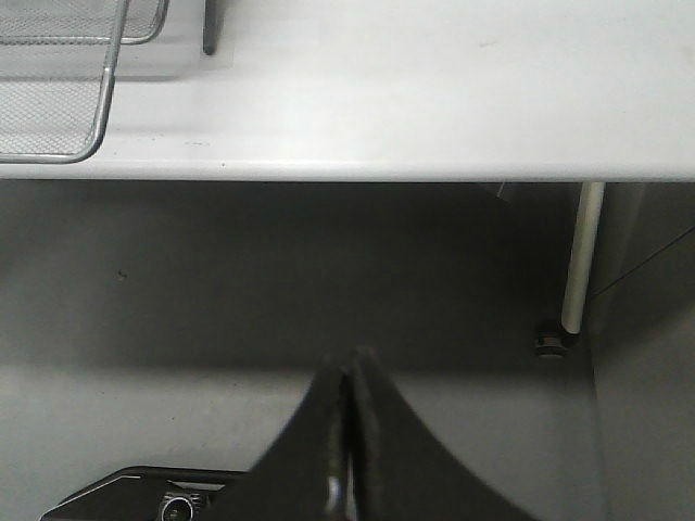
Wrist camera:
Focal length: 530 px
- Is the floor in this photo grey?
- Yes, it's grey.
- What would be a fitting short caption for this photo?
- Looking down over a table's edge
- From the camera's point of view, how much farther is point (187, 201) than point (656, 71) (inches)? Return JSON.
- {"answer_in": 27.6}
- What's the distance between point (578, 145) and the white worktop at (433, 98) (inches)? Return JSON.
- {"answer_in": 4.9}
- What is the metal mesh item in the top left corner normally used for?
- A mesh tray or basket like this is normally used for holding or organising things.
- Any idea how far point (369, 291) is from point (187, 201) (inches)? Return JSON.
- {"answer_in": 17.6}
